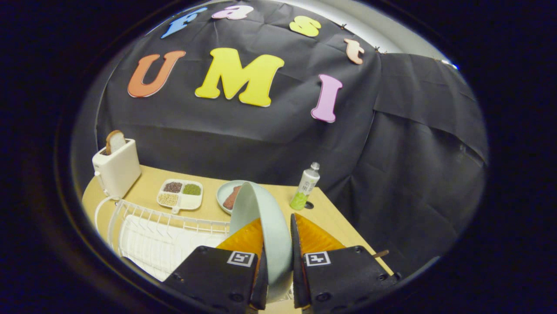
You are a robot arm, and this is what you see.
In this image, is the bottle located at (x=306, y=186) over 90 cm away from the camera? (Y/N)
N.

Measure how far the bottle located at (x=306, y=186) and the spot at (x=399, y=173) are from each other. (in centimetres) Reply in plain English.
About 65.1 cm.

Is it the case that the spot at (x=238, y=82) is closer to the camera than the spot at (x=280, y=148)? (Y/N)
Y.

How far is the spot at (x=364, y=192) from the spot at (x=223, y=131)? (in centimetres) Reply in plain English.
Looks like 97.6 cm.

